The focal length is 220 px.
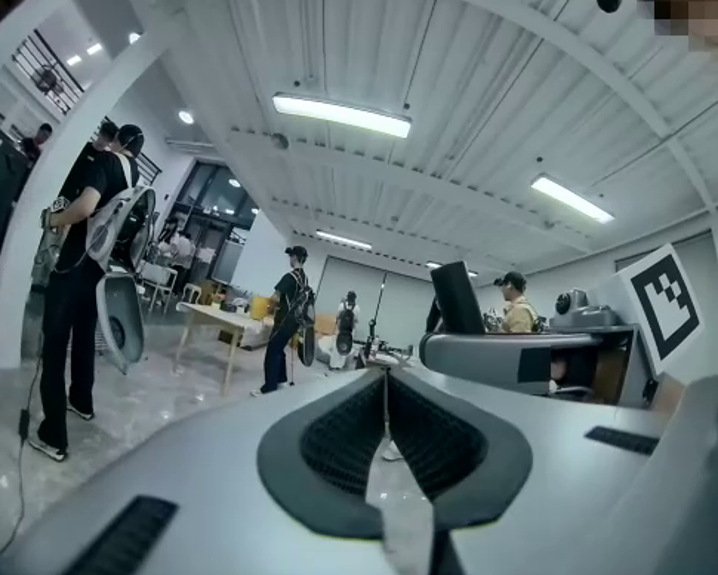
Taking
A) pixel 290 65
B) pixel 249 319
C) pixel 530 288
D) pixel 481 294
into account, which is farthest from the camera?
pixel 481 294

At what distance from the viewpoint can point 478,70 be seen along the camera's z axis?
102.1cm

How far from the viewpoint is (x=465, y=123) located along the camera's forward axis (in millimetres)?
1538

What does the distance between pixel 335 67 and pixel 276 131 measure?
4.094ft

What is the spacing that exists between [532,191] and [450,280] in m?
2.948

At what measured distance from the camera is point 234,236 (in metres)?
5.244

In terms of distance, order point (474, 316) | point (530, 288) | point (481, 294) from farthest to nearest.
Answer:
point (481, 294) > point (530, 288) > point (474, 316)

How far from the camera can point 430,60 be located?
1076 millimetres

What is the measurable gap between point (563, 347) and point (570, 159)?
2623 mm

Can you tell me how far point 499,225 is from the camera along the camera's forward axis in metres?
3.046

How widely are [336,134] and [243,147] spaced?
1.415 m

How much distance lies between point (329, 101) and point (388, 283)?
3.949 m

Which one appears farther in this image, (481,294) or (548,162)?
(481,294)

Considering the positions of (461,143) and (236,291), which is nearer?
(461,143)

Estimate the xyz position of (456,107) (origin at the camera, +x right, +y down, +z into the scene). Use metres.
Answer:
(0.801, -1.507, 1.405)

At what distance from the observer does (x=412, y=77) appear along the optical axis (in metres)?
1.265

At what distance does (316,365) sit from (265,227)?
3.321 m

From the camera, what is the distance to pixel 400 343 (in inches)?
193.83

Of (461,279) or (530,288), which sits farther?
(530,288)

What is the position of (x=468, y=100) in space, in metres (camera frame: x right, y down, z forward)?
(0.865, -1.507, 1.296)

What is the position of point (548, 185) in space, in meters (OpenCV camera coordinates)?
(1.724, -0.890, 1.483)

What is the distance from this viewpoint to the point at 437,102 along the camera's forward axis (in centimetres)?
143.0

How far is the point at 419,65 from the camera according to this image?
1.148m
